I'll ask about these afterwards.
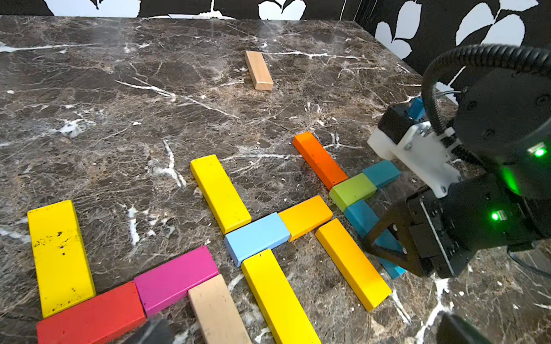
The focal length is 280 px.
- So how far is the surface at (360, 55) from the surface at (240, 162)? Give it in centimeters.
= 46.4
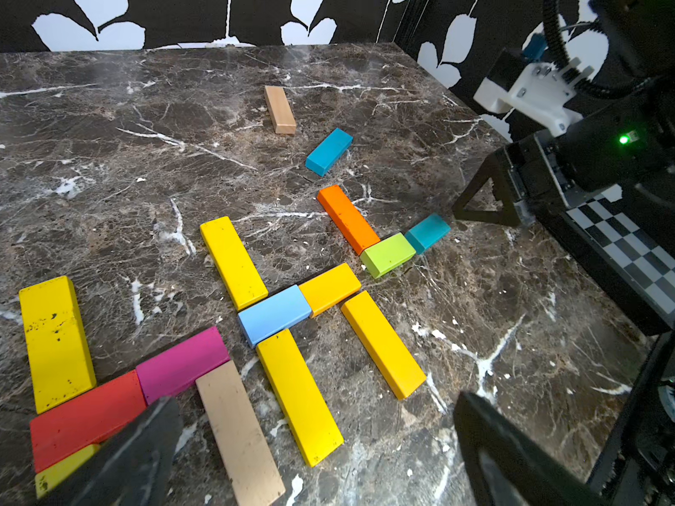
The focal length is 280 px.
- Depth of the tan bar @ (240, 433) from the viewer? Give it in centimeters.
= 19.7
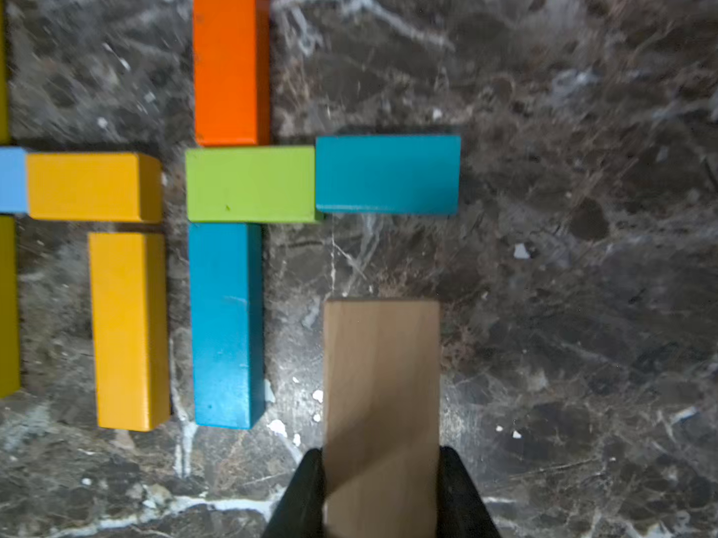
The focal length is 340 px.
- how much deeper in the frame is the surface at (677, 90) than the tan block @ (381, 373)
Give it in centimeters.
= 4.8
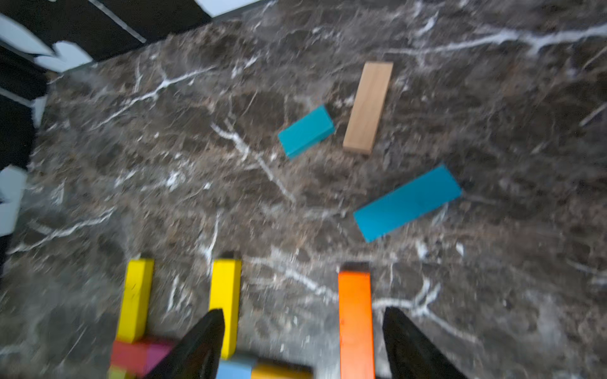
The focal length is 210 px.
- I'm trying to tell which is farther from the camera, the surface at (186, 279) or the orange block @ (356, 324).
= surface at (186, 279)
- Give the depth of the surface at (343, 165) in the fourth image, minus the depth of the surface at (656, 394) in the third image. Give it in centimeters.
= 9.4
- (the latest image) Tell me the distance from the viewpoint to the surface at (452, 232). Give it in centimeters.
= 19.2
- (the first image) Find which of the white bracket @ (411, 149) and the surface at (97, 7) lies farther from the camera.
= surface at (97, 7)
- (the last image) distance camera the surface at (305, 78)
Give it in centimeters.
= 26.8
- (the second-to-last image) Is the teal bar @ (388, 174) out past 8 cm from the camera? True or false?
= True
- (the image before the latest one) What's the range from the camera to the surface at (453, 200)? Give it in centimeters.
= 13.7
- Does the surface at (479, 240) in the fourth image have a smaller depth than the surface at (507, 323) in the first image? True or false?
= True
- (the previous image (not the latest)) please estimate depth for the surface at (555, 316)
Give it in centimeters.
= 14.6
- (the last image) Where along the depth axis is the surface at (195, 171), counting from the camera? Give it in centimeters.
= 29.6
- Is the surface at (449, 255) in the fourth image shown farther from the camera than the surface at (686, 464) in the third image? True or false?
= True
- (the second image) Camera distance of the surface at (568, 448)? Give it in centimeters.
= 28.9
